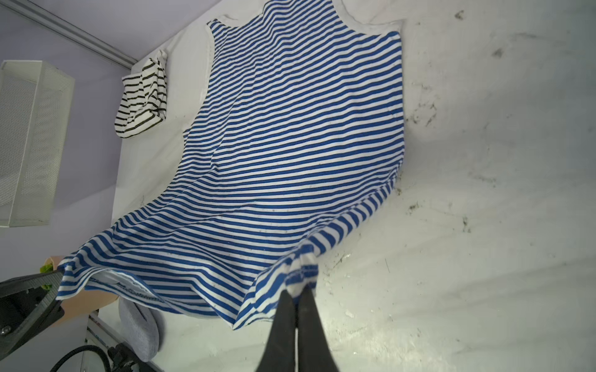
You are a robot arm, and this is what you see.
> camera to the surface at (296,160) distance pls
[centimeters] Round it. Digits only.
28
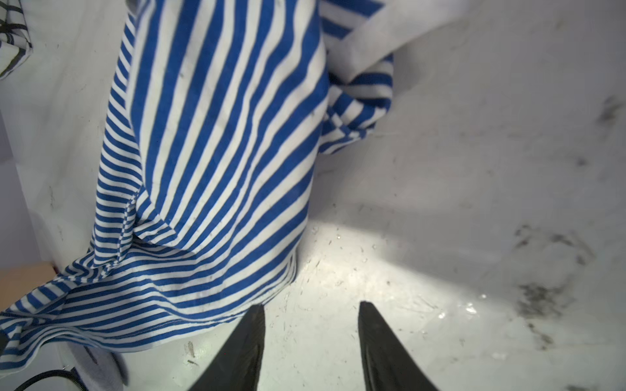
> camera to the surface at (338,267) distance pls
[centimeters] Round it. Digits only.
13
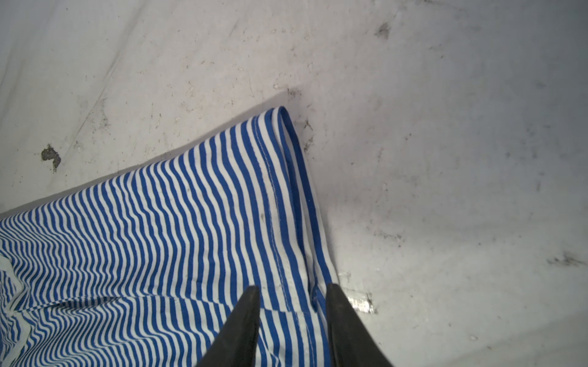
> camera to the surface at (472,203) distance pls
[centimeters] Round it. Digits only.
11
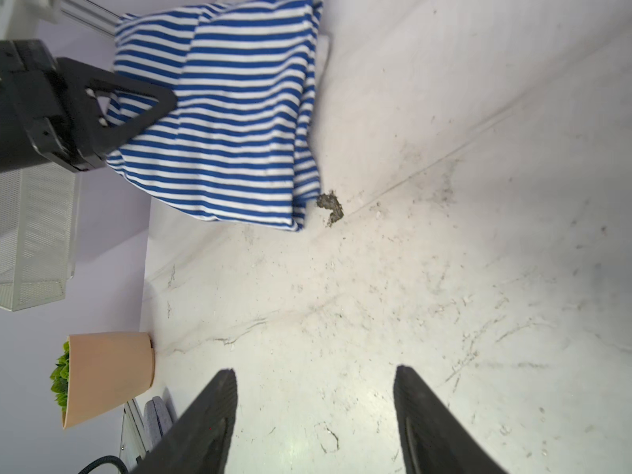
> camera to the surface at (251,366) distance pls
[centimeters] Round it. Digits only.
28
